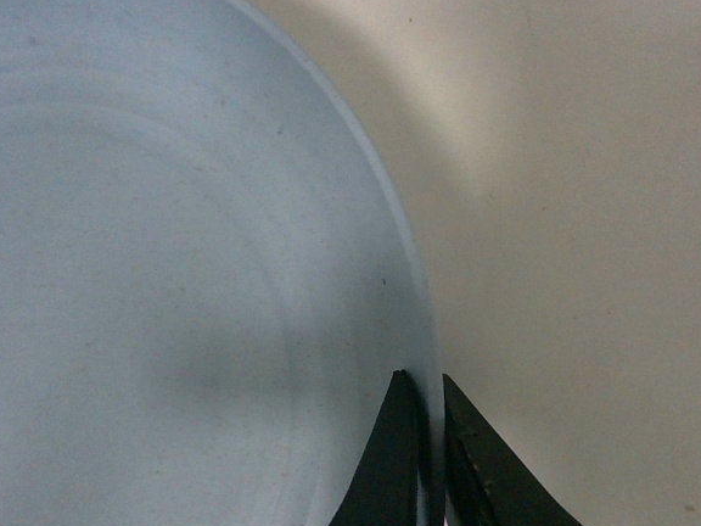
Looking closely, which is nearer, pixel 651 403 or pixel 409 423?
pixel 409 423

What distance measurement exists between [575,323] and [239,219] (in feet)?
0.300

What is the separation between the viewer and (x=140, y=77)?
0.410 feet

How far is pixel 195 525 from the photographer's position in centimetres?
11.2

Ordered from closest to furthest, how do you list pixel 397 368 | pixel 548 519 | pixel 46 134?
pixel 548 519 → pixel 397 368 → pixel 46 134

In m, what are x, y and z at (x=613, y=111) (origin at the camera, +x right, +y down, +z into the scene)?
(0.074, -0.043, 0.134)

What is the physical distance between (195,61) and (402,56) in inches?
2.22

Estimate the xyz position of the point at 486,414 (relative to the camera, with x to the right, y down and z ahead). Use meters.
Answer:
(0.035, 0.039, 0.124)

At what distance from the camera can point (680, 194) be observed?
0.130 m

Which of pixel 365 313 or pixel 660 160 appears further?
pixel 660 160

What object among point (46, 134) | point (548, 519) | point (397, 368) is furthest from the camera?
point (46, 134)

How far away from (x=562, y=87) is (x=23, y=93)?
148 mm

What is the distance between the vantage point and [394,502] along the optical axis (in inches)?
2.54

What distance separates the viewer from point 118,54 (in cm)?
12.5

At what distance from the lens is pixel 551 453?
0.123 m

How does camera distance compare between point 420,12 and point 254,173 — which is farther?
point 420,12

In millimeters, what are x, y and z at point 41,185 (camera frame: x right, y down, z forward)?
(-81, -20, 128)

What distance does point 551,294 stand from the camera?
0.421 feet

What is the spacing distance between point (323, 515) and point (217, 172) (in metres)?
0.085

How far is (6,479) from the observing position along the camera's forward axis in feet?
0.389

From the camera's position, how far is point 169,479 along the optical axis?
0.114 m

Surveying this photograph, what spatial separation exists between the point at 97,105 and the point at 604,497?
0.167 metres

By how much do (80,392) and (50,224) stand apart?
0.044 metres
